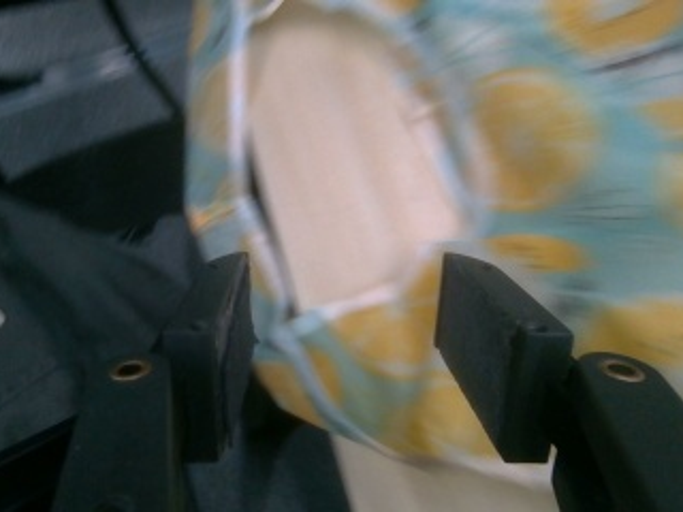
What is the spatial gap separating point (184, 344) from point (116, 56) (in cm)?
129.2

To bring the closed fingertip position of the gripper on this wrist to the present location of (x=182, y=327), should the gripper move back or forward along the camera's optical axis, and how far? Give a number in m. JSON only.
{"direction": "back", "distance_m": 0.043}

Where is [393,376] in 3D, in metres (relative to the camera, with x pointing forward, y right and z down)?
(0.163, 0.018, 0.042)

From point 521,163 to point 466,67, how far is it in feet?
0.168

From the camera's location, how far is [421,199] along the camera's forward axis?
192 mm

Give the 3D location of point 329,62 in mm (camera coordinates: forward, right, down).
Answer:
(227, -6, -95)

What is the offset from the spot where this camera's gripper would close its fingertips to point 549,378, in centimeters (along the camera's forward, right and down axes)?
(-3.9, 3.3, 1.2)

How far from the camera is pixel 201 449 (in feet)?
0.233

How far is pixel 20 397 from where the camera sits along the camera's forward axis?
18.9 centimetres

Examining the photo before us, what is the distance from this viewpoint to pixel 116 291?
239 millimetres

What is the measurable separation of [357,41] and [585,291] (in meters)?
0.156

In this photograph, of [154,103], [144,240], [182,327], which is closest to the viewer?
[182,327]

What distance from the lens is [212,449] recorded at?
0.071 meters

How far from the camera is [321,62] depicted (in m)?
0.227

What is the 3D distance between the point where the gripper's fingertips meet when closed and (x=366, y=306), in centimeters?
6.5

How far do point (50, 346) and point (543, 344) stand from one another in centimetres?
21.7

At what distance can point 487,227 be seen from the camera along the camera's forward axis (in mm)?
179

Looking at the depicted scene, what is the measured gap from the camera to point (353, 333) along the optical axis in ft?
0.561

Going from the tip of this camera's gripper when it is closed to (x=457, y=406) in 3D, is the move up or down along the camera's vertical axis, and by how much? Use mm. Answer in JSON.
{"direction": "down", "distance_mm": 43}

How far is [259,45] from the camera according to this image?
23.6 centimetres

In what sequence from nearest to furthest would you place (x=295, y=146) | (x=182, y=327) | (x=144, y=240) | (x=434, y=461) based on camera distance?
(x=182, y=327), (x=434, y=461), (x=295, y=146), (x=144, y=240)

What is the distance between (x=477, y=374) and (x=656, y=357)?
0.090m

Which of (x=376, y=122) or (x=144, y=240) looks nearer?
(x=376, y=122)

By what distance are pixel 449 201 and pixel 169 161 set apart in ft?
0.821

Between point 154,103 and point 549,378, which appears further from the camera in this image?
point 154,103

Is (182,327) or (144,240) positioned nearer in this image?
(182,327)

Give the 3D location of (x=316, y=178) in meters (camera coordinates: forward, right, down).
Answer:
(0.200, -0.011, -0.034)
